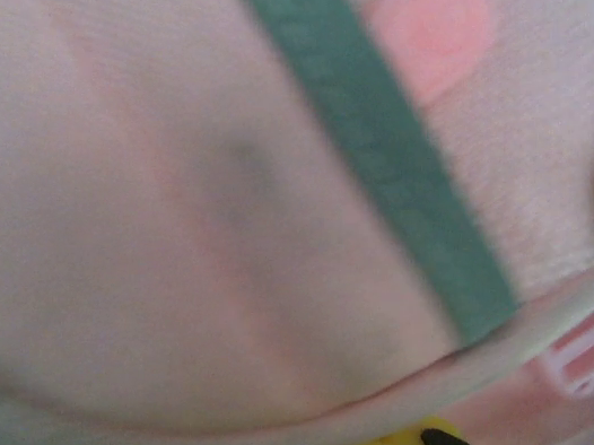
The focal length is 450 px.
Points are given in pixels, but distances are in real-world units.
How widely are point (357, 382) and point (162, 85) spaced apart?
2.42 inches

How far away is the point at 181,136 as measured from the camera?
7.4cm

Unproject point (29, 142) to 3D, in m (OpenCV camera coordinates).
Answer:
(-0.044, -0.013, 0.070)

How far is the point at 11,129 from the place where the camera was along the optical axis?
0.069 metres

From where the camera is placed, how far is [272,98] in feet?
0.249

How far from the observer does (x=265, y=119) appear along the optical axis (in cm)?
7.6

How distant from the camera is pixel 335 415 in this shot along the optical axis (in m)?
0.070

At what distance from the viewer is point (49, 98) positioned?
0.229 feet

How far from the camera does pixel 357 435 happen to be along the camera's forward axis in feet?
0.217

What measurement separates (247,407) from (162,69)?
0.057 meters

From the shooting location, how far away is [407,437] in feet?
0.206

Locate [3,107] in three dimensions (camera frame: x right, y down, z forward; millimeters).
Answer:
(-47, -19, 69)

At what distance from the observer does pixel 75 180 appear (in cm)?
7.2

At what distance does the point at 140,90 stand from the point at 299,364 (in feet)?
0.177

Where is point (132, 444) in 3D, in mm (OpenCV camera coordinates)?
(-23, 31, 60)
